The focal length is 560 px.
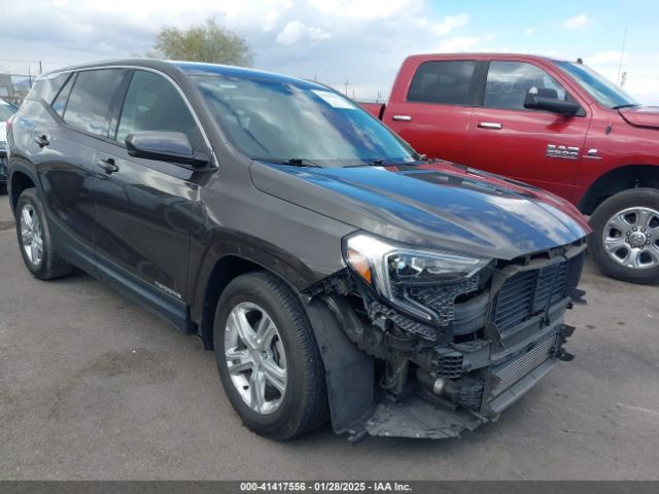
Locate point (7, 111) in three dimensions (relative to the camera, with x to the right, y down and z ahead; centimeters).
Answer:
(-605, -255, 1054)

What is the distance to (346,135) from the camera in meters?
3.59

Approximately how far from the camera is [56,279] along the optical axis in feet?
16.4

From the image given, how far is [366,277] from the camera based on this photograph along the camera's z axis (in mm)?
2285

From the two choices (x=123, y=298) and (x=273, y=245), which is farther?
(x=123, y=298)

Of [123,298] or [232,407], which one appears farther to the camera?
[123,298]

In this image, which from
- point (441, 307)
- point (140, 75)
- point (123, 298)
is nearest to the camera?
point (441, 307)

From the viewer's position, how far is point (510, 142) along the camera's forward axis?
600 centimetres

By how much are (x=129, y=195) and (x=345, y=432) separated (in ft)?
6.44

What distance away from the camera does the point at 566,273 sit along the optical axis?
2992 millimetres

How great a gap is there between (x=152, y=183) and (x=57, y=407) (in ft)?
4.37

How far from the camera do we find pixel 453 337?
232 cm

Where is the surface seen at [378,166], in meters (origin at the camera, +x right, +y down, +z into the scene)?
(0.29, -0.48, 3.30)

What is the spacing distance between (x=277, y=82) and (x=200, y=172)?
1.10 m

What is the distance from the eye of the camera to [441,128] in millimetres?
6398

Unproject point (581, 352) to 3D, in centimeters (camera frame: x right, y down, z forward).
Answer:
(182, 76, 404)

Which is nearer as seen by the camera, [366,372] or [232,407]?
[366,372]

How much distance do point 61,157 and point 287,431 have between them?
285cm

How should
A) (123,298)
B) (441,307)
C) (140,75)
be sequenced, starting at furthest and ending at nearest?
1. (123,298)
2. (140,75)
3. (441,307)

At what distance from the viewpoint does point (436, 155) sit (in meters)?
6.47

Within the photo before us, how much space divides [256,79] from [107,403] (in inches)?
85.8

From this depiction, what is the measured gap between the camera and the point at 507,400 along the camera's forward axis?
263 cm

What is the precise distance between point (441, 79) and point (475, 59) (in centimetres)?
44
